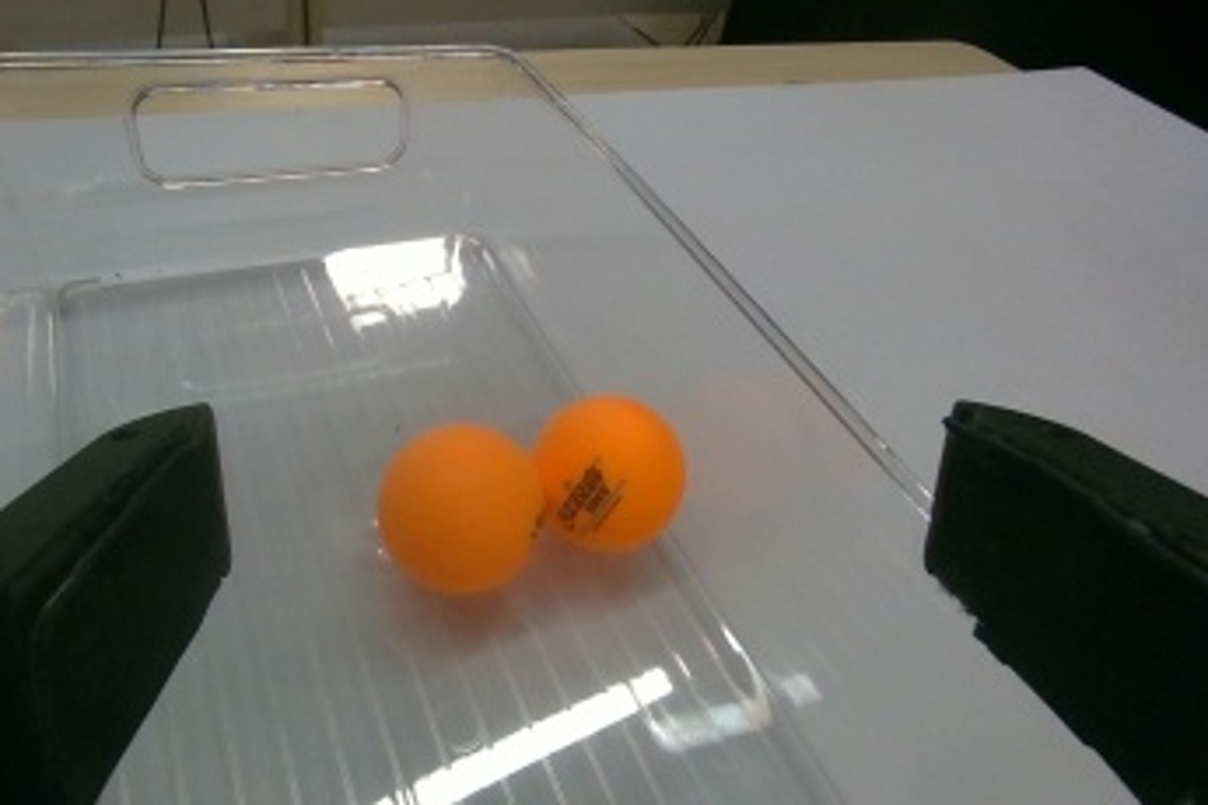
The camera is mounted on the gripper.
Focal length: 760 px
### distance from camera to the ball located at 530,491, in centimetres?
17.8

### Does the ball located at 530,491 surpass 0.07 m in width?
No.

